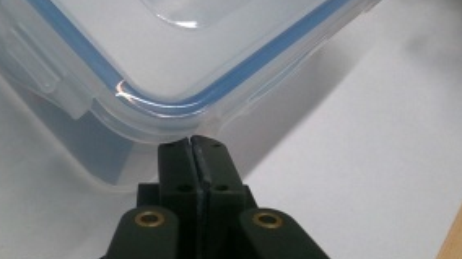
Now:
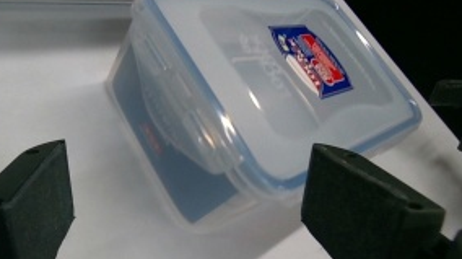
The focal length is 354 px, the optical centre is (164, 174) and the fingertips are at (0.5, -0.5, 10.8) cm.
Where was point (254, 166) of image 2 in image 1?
[129, 92]
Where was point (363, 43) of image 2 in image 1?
out of view
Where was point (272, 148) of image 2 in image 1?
[167, 51]
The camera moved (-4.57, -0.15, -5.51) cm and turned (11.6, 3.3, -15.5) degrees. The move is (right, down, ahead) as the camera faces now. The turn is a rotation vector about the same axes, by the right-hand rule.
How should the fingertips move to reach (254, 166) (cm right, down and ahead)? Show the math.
Match in image 1: (129, 92)
Lens distortion: small
Without the rotation = (129, 92) rotated by (-11.6, -3.3, 15.5) degrees = (123, 155)
Parallax in x = 123 - 254 = -131 px
Pixels from centre = 123 - 164 = -41 px
Depth = (focal length × move right - pixels from centre × move ahead) / parallax = (354 × (-4.57) - (-41) × (-5.51)) / (-131) = (-1617.78 - 225.91) / (-131) = -1843.69 / (-131) = 14.1 cm
Right of the camera = (x - centre x) × depth / focal length = (254 - 164) × 14.1 / 354 = 3.6 cm
Down from the camera = (y - centre y) × depth / focal length = (166 - 174) × 14.1 / 354 = -0.3 cm
Offset = (right, down, depth) - fingertips = (3.6, -0.3, 14.1) - (0.5, -0.5, 10.8) = (3.1, 0.2, 3.3) cm
Is that point where the fingertips would close? no
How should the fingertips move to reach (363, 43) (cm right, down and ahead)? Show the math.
Match in image 1: out of view, so can't triangulate
Estimated depth ≈ 25.8 cm
Right of the camera ≈ 14.6 cm
Down from the camera ≈ -9.7 cm
Offset = (right, down, depth) - fingertips = (14.6, -9.7, 25.8) - (0.5, -0.5, 10.8) = (14.1, -9.2, 15.0) cm
Is that point where the fingertips would close? no
